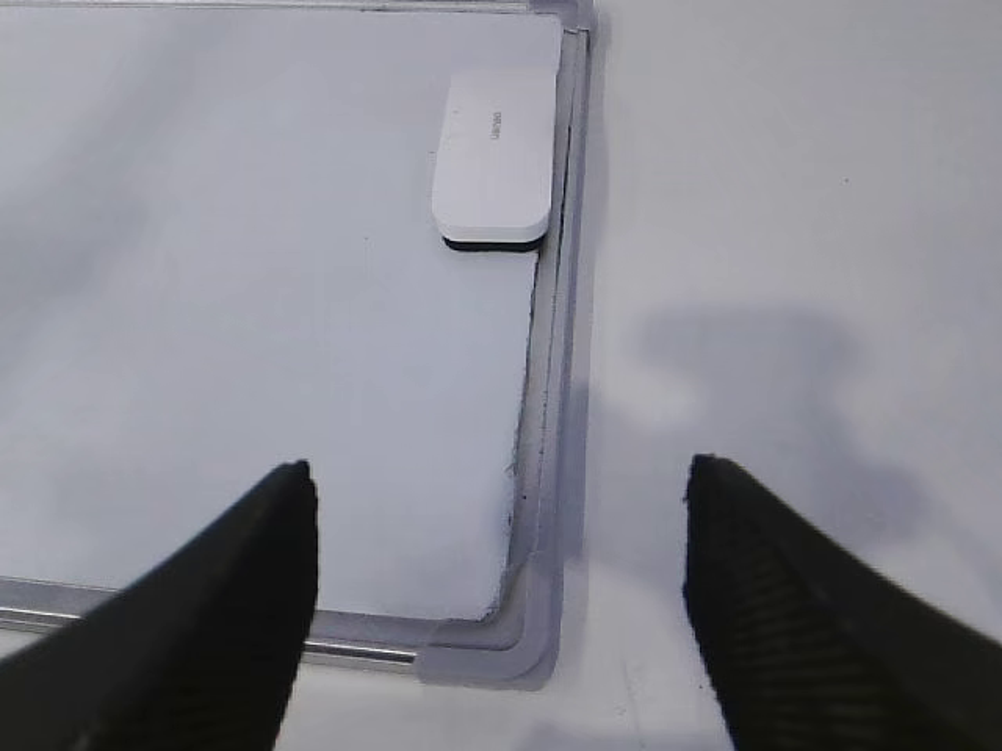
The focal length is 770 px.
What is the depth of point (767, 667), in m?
0.09
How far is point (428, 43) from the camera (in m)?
0.52
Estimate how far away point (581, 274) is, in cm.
41.1
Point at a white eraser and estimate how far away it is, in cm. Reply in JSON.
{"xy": [492, 188], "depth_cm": 39.5}
